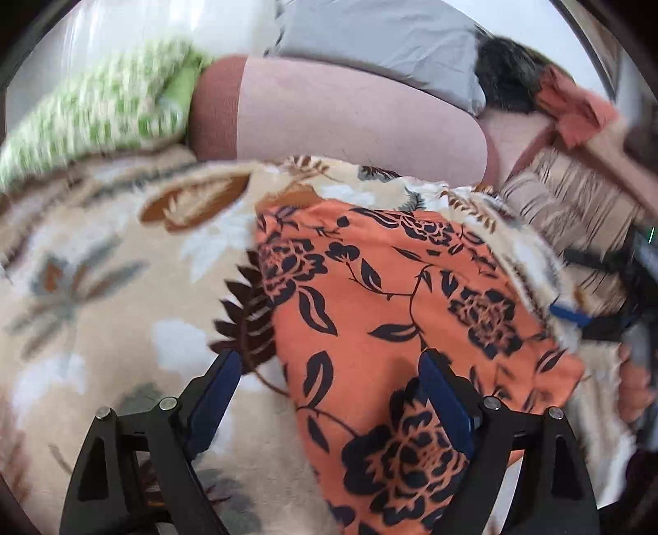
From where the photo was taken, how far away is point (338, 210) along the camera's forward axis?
0.22 m

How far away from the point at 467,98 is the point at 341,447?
0.83 metres

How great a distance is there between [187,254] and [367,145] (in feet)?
1.31

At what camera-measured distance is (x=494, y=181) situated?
1.923 ft

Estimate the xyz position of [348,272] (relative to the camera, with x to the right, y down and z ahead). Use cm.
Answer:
(1.4, -0.7, 17.4)

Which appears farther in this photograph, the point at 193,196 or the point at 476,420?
the point at 193,196

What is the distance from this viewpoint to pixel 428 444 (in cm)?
9.6

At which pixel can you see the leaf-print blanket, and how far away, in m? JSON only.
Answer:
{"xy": [123, 288], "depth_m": 0.166}

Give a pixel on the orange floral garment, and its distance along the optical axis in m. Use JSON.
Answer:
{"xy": [411, 329], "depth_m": 0.147}

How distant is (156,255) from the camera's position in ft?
0.66

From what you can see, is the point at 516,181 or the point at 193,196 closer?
the point at 193,196

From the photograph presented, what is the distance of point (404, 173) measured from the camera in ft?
1.62

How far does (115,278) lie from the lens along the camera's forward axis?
16.9cm

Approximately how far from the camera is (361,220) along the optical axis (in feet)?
0.74

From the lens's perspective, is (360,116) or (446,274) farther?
(360,116)

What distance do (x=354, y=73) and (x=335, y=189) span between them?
0.32 meters

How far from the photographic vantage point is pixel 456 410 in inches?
2.76

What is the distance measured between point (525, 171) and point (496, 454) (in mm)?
853

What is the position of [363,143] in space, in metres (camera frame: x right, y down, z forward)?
(0.070, -0.275, 0.439)

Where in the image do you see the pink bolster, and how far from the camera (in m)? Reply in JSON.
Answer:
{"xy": [349, 123], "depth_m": 0.413}
